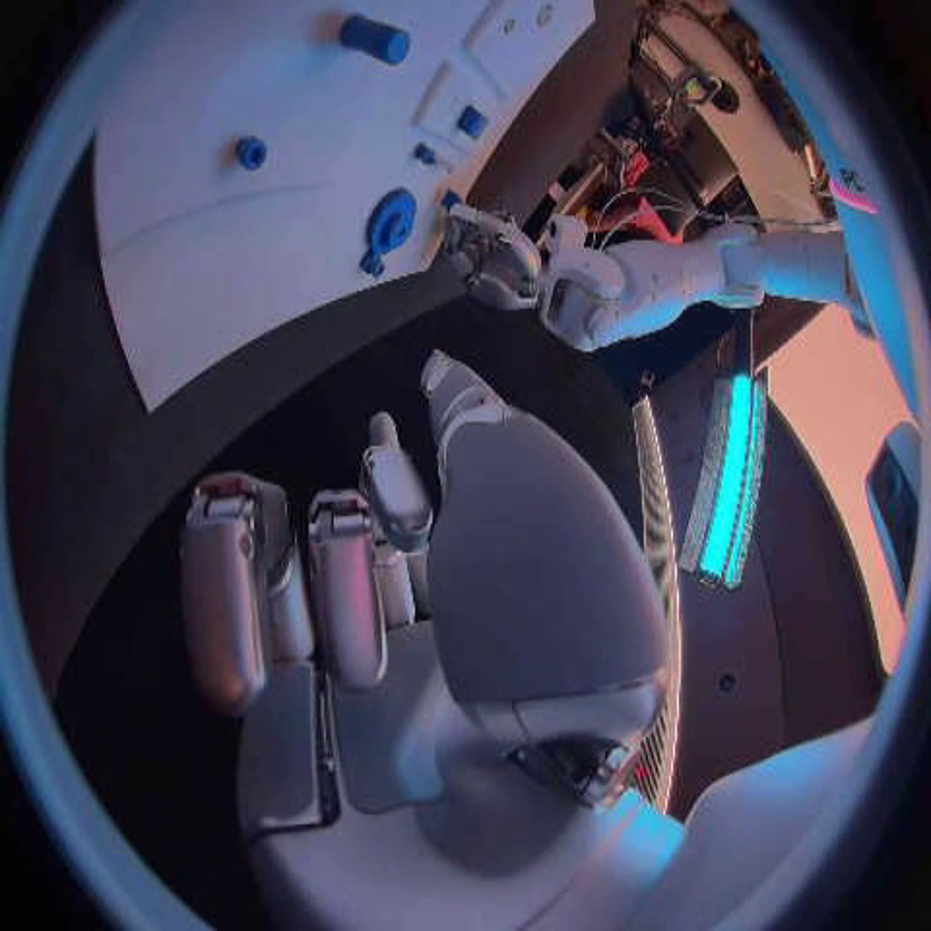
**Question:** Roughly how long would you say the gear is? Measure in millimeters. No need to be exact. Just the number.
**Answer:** 80

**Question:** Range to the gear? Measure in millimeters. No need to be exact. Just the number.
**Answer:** 209

